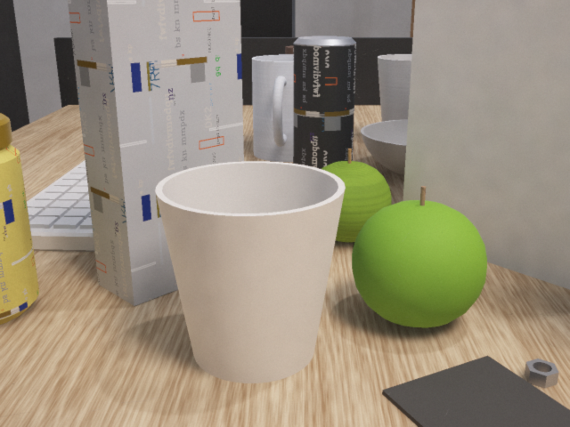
How far away does the can at 323,100 sit from the point where this was shot? Give it in centimeters. Answer in JSON.
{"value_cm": 52.9}

Tell me if the spot at 67,85 is farther away than the spot at 257,223. Answer in JSON.
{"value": true}

What's the as-the-crow-flies distance from the nut at 541,373 to the spot at 67,85? Give it in centimeters. Answer in JSON.
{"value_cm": 90.1}

Which is farther out, the cup at 251,262 or the spot at 54,5? Answer in JSON.
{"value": "spot at 54,5"}

Would you say the nut at 541,373 lies more than 20 cm from where the camera is? Answer in JSON.
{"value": true}

If I'm looking through this camera, how far away is the spot at 503,241? Give it in centimeters. Answer in JSON.
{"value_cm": 41.4}

Distance of the spot at 496,50 from the lens? Give it in centimeters. Answer in JSON.
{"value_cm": 38.8}

